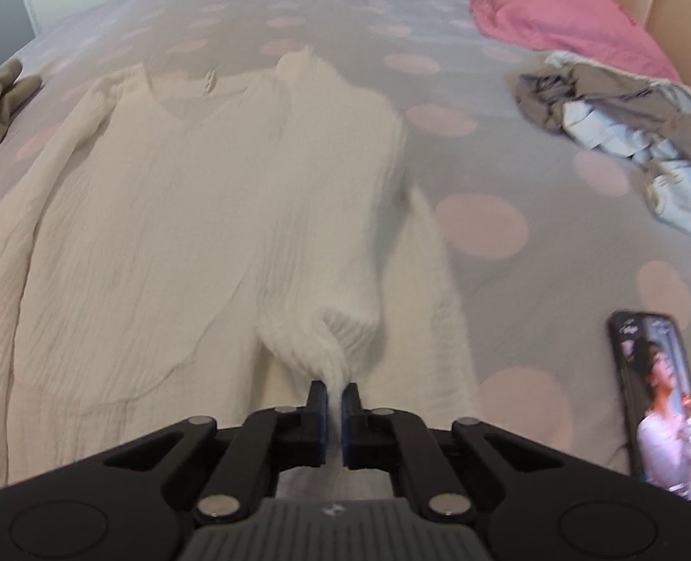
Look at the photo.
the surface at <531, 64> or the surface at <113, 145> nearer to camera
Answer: the surface at <113, 145>
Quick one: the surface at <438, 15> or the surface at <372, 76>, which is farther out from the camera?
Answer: the surface at <438, 15>
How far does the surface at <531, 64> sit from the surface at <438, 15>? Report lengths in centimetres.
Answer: around 25.4 centimeters
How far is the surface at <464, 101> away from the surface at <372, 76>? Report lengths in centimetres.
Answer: around 11.5 centimeters
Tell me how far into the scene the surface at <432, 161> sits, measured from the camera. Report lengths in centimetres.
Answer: around 33.0 centimeters
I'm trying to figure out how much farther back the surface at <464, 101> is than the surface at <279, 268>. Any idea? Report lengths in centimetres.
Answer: around 20.4 centimeters
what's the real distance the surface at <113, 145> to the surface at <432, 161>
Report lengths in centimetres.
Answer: around 32.9 centimeters
